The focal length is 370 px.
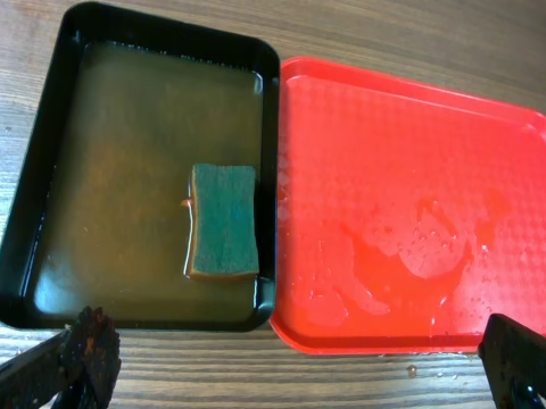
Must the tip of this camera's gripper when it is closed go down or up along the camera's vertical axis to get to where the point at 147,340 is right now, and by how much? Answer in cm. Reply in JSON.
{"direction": "down", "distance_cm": 7.0}

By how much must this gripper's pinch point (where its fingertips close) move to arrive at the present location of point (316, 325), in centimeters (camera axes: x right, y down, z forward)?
(3.2, 7.1, 22.4)

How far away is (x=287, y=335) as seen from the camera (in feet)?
0.984

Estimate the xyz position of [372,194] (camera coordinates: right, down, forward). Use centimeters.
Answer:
(10.3, -1.0, 37.7)

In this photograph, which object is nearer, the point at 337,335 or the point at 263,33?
the point at 337,335

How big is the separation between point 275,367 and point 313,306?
0.059 meters

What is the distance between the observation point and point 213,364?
0.960 feet

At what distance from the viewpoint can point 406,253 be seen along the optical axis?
364mm

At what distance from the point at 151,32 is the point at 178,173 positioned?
0.446ft

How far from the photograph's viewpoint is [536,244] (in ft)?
1.341

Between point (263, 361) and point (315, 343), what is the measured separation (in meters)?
0.046

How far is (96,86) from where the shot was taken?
0.344m

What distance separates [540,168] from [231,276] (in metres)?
0.428

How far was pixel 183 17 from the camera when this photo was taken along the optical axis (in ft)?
1.303

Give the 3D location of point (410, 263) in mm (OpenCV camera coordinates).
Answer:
(138, 59, 361)

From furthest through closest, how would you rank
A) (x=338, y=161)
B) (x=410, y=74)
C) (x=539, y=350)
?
(x=410, y=74) → (x=338, y=161) → (x=539, y=350)

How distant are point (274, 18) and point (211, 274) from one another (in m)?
0.309

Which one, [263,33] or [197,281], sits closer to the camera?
[197,281]

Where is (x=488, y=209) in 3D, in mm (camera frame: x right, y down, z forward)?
(250, 6, 408)

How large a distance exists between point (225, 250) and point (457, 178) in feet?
0.939

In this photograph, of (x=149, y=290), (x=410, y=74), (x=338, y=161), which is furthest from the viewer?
(x=410, y=74)

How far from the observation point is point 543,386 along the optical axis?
68 mm

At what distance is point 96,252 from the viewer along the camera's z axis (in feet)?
0.980

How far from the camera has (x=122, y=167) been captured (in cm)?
32.6

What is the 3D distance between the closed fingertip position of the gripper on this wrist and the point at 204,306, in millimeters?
222

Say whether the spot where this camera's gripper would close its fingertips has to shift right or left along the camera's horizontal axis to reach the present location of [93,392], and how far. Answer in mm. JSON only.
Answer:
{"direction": "left", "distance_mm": 48}

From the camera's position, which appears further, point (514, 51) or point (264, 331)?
point (514, 51)
